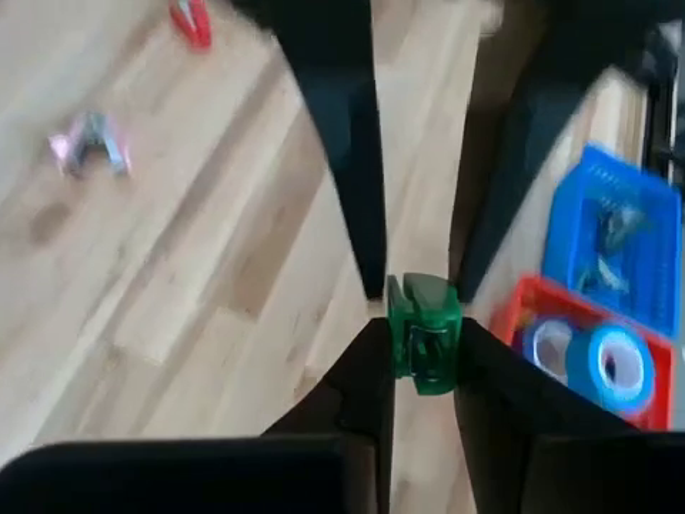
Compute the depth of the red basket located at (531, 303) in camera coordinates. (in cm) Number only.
35.9
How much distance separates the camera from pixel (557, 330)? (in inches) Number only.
13.3
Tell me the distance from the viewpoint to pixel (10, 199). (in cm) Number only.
32.5
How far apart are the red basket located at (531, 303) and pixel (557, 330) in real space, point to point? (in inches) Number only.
1.2
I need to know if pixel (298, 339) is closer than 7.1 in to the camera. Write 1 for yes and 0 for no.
0
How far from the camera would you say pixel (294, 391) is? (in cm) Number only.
32.8
